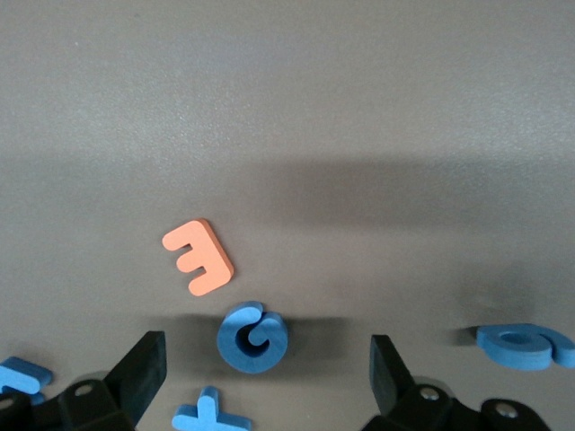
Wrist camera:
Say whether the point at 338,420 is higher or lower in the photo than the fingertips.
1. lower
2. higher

1.

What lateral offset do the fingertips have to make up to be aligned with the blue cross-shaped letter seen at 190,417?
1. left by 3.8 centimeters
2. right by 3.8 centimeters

1.

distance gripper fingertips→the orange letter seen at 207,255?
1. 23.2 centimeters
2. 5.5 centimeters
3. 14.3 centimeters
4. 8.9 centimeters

2.

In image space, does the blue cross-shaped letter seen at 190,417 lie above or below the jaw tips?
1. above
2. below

2.

